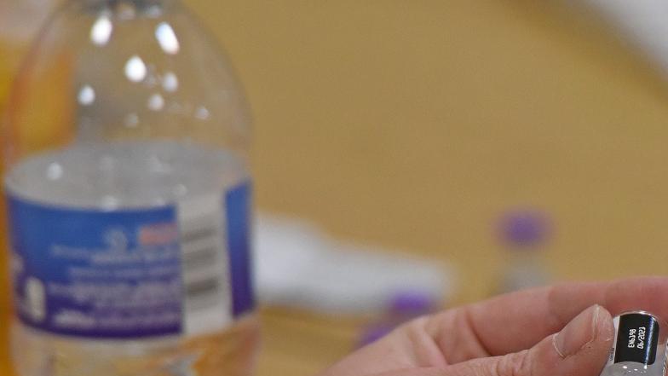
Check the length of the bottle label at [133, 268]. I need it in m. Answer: 0.066
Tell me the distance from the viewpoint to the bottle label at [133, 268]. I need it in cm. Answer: 76.0
